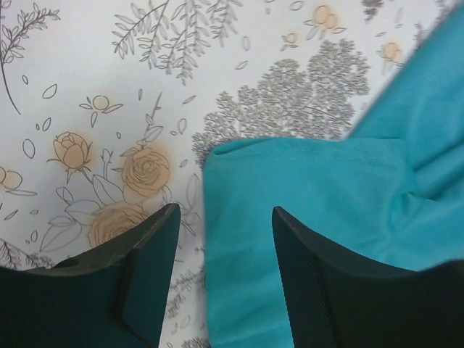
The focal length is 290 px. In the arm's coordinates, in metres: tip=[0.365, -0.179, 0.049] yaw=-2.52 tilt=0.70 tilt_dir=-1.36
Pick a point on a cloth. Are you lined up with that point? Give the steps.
Cloth: pixel (384, 196)
Where the gripper would land if lowered vertically: (208, 194)
Gap right in the image ≈ 0.120 m
Gap up in the image ≈ -0.006 m
Image right, in the arm's axes = (cos(yaw), sin(yaw)) = (cos(-2.52), sin(-2.52)) = (-0.813, -0.582)
Image up, in the arm's axes = (-sin(yaw), cos(yaw)) = (0.582, -0.813)
Move = gap right · image right + gap up · image up = 0.120 · (-0.813, -0.582) + (-0.006) · (0.582, -0.813) = (-0.101, -0.065) m
Goal = tip + move = (0.365, -0.179) + (-0.101, -0.065) = (0.264, -0.244) m
Length of the move = √((-0.101)² + (-0.065)²) = 0.120 m
Lined up (within 0.02 m)? 0.120 ≥ 0.02, so no
